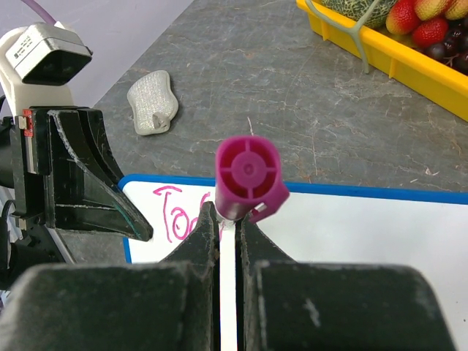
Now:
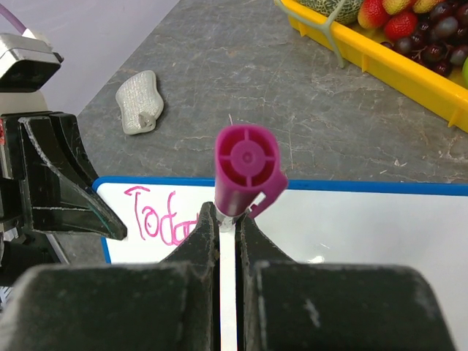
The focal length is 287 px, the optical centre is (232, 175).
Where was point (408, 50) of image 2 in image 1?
[441, 57]
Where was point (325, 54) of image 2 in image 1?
[348, 59]
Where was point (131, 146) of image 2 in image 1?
[144, 147]
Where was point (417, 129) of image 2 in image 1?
[449, 138]
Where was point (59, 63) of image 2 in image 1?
[90, 56]
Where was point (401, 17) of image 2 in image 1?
[432, 23]
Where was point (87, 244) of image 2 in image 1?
[96, 248]
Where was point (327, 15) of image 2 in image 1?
[355, 19]
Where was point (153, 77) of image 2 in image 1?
[167, 77]
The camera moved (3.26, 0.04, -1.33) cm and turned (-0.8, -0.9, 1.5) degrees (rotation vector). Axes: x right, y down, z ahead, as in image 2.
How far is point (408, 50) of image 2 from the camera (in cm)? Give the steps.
Same point in image 1: (441, 57)
Lens distortion: small
Corrected for the turn = (441, 57) rotated by (0.8, 0.9, -1.5) degrees = (446, 45)
Shift in x = 446 - 408 = 38 px
Pixels from centre = 446 - 232 = 214 px
Depth = (focal length * move right - pixels from centre * move ahead) / shift = (287 * 3.26 - 214 * (-1.33)) / 38 = (935.62 - (-284.62)) / 38 = 1220.24 / 38 = 32.1 cm
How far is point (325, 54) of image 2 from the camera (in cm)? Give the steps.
Same point in image 1: (348, 59)
Lens distortion: small
Corrected for the turn = (348, 59) rotated by (0.8, 0.9, -1.5) degrees = (351, 50)
Shift in x = 351 - 325 = 26 px
Pixels from centre = 351 - 232 = 119 px
Depth = (focal length * move right - pixels from centre * move ahead) / shift = (287 * 3.26 - 119 * (-1.33)) / 26 = (935.62 - (-158.27)) / 26 = 1093.89 / 26 = 42.1 cm
